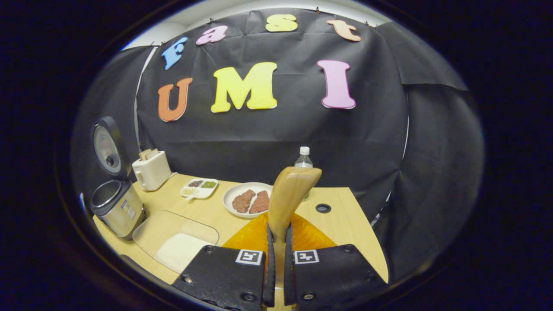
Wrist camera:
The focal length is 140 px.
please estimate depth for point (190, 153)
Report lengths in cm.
Close to 71.5 centimetres.

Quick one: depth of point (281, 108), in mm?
I'd estimate 617 millimetres.

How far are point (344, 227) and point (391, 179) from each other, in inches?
They're about 23.5 inches apart.

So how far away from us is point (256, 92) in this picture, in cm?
About 60.8 centimetres from the camera.

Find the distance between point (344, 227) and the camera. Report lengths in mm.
About 319 millimetres from the camera.

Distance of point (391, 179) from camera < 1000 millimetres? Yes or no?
yes

